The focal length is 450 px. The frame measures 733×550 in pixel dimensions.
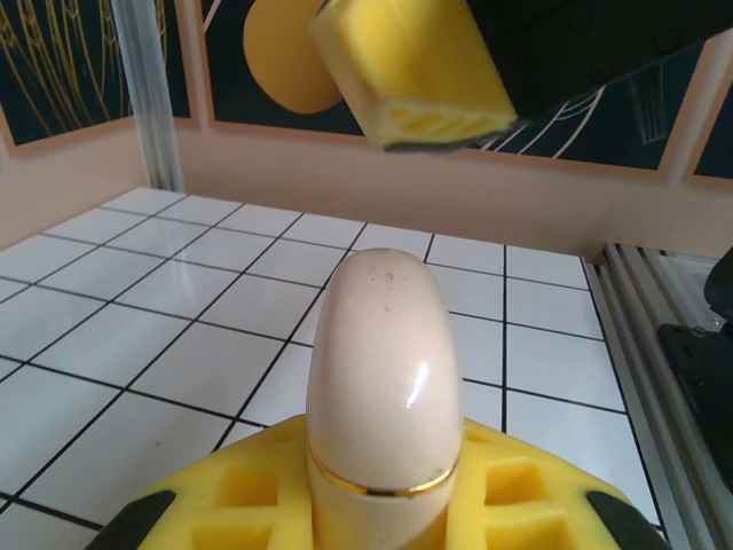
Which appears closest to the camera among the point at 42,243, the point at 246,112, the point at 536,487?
the point at 536,487

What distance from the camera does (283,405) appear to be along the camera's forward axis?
360 millimetres

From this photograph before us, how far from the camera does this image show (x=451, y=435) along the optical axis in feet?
0.191

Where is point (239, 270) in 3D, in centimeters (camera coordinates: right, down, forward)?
(-14.7, -0.8, 53.6)

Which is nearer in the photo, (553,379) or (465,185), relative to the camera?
(553,379)

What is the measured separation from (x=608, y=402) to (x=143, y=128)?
0.759m

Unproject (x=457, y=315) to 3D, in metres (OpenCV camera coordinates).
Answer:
(0.099, 0.040, 0.480)

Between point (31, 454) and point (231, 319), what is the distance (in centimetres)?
19.2

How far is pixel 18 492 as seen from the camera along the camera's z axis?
0.940 feet

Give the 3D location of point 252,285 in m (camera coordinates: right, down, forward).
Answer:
(-0.126, 0.009, 0.509)

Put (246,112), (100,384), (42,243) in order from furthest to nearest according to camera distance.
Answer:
(246,112)
(42,243)
(100,384)

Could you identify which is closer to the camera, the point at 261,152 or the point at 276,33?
the point at 276,33

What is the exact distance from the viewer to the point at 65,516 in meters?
0.274

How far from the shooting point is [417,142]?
113 mm

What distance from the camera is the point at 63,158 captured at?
614 millimetres

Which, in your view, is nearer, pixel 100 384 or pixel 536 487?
pixel 536 487

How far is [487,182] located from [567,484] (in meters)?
0.642

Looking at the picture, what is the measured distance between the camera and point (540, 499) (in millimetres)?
63

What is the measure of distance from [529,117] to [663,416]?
0.351 meters

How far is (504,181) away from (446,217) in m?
0.100

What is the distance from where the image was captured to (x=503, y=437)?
0.076 metres

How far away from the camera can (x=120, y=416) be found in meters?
0.342

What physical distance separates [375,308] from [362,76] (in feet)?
0.137
